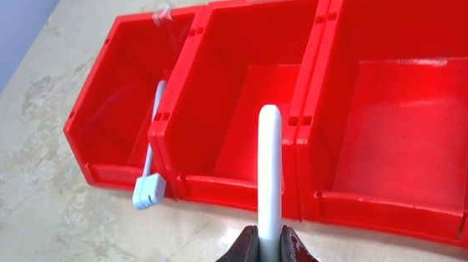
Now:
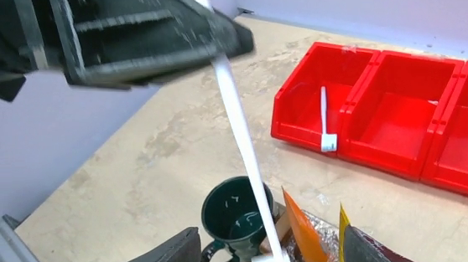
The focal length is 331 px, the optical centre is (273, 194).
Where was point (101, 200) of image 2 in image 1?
out of view
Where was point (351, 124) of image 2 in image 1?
[174, 150]
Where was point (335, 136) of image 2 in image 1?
[155, 177]
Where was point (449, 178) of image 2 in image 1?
[348, 214]
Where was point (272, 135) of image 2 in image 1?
[91, 184]
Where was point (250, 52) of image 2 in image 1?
moved
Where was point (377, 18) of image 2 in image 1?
out of view
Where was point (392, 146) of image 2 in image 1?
hidden
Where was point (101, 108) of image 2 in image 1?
out of view
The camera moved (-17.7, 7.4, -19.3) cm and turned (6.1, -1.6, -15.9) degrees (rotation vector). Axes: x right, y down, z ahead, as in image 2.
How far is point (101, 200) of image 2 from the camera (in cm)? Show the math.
In image 1: out of view, so can't triangulate
Depth by eye ≈ 61.4 cm
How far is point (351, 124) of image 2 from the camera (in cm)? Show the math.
In image 1: (174, 150)
Lens distortion: small
Without the rotation = (174, 150) rotated by (-6.1, 1.6, 15.9) degrees = (196, 162)
Disparity in x = 196 - 351 = -155 px
Pixels from centre = 196 - 273 = -77 px
Depth = (focal length × move right - pixels from centre × move ahead) / disparity = (331 × (-17.7) - (-77) × (-19.3)) / (-155) = (-5858.7 - 1486.1) / (-155) = -7344.8 / (-155) = 47.4 cm
